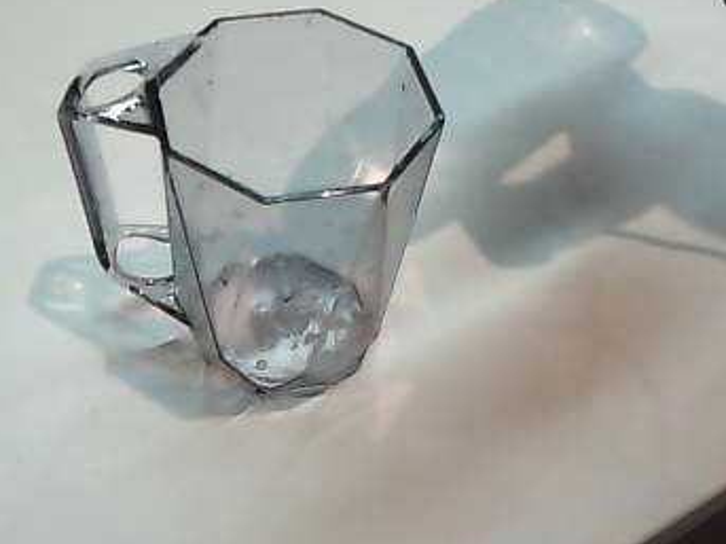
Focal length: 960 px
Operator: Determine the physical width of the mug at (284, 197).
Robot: 10.6 cm
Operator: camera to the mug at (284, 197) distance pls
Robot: 24.3 cm
